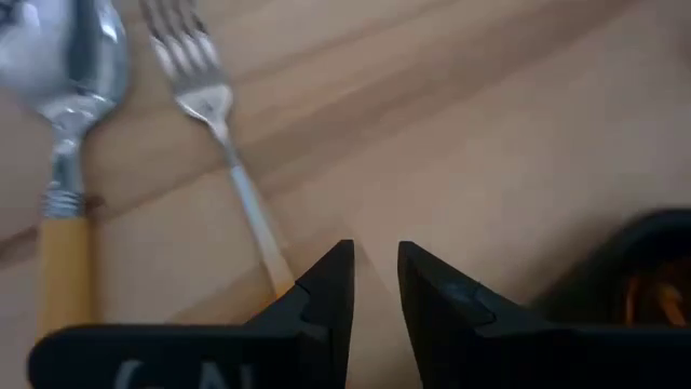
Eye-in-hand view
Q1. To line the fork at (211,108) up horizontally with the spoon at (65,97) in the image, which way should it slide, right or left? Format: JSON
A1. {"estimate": "left"}

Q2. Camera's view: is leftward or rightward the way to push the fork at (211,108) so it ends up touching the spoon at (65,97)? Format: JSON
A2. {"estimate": "leftward"}

